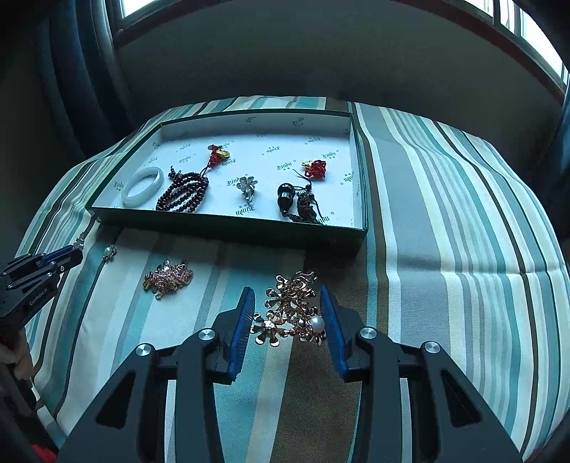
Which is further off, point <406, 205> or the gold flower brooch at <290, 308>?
point <406, 205>
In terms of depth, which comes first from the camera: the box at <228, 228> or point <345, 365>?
point <345, 365>
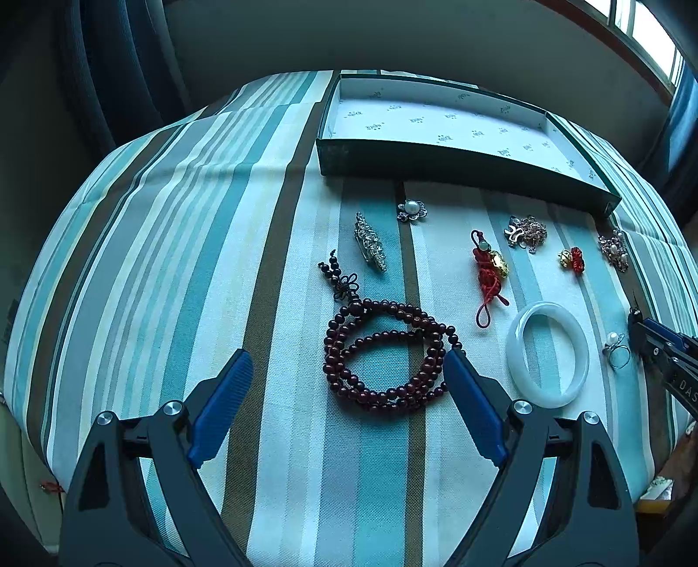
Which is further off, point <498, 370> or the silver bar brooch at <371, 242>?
the silver bar brooch at <371, 242>
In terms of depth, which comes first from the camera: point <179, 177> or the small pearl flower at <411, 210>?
the small pearl flower at <411, 210>
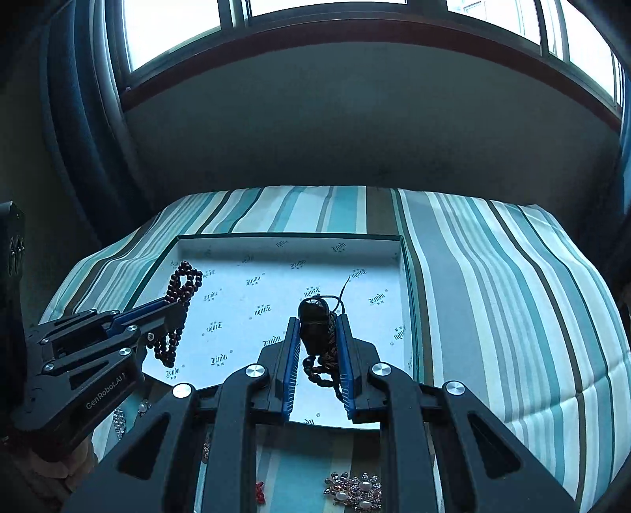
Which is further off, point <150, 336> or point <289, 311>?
point <289, 311>
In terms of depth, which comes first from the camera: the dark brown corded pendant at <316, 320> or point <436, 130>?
the dark brown corded pendant at <316, 320>
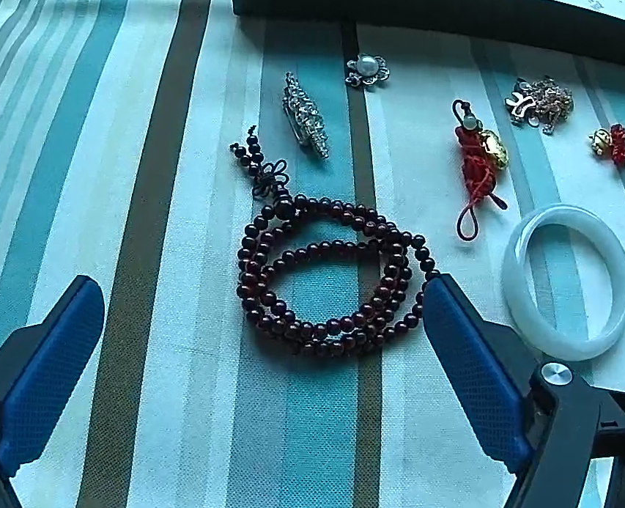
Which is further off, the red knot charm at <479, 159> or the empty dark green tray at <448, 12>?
the empty dark green tray
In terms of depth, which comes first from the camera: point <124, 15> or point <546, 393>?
point <546, 393>
